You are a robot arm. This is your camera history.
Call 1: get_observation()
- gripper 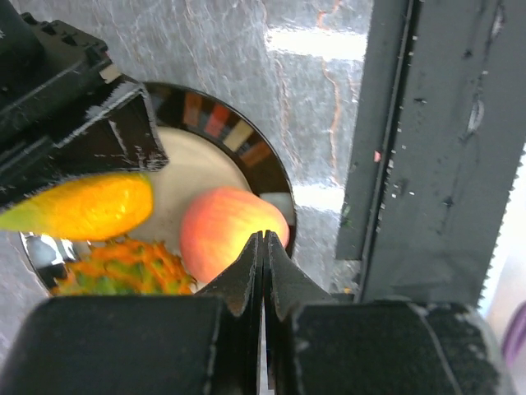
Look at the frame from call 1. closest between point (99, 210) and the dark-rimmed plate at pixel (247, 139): point (99, 210)
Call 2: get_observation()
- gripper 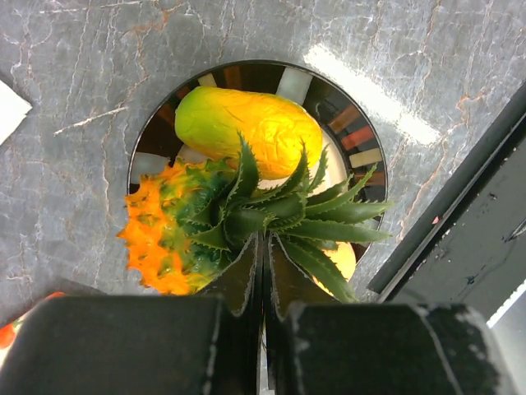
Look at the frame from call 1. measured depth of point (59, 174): 163 millimeters
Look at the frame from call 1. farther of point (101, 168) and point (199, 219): point (199, 219)
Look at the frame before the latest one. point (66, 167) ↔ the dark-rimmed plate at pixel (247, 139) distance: 123 millimeters
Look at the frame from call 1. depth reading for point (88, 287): 185 millimeters
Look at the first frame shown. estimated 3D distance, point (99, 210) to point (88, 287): 52 millimeters
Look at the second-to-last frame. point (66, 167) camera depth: 167 millimeters
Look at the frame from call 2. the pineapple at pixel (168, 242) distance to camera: 186 millimeters
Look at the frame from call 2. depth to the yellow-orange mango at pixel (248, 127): 217 millimeters
